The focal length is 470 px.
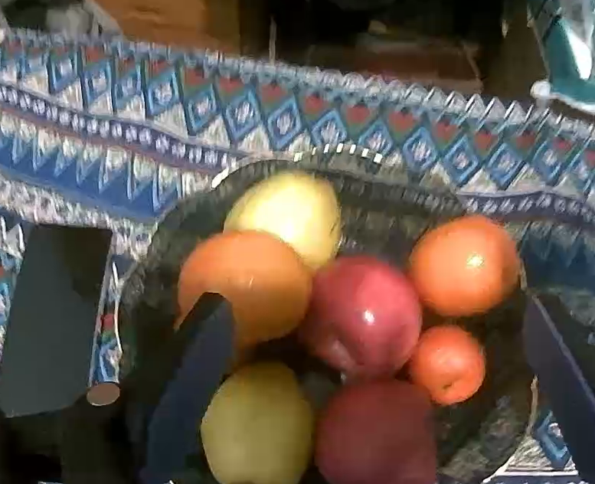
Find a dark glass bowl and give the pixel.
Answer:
(478, 469)

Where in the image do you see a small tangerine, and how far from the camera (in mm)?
(446, 361), 244 mm

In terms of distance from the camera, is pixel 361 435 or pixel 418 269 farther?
pixel 418 269

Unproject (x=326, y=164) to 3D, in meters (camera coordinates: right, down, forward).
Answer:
(0.019, -0.052, 0.315)

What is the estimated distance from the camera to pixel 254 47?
821 mm

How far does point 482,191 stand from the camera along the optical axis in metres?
0.338

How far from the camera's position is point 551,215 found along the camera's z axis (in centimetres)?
30.5

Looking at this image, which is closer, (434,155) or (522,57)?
(434,155)

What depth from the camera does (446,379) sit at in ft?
0.803

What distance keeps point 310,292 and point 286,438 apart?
7.8 centimetres

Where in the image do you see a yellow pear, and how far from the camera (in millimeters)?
(296, 206), 270 millimeters

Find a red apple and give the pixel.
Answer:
(365,315)

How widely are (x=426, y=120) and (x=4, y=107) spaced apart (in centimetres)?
36.9

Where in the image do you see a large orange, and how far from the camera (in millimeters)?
[243, 279], 214 millimeters

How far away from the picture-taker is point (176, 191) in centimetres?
34.5

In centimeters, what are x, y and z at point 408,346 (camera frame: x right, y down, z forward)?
(5.8, 5.8, 24.5)

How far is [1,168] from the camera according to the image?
0.334 m

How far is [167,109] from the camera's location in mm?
359

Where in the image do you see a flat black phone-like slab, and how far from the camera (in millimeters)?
(53,315), 291 millimeters

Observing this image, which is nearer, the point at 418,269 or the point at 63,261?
the point at 418,269

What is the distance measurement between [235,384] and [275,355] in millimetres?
41

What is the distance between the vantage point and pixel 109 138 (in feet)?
1.149

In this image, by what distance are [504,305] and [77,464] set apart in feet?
0.832
